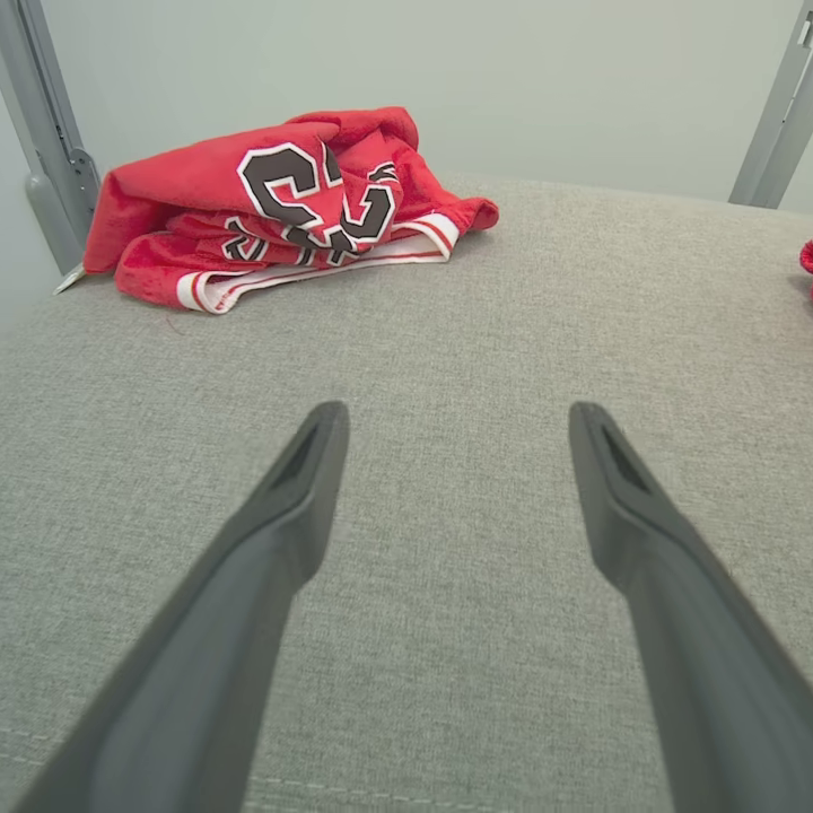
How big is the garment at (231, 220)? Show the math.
Real span ≈ 21.9 cm
Edge pixels: (84, 255), (431, 175)
Span in pixels = √((431 − 84)² + (255 − 175)²) = 356 px
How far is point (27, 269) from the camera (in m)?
0.725
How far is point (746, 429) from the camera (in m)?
0.258
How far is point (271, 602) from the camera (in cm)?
7.3
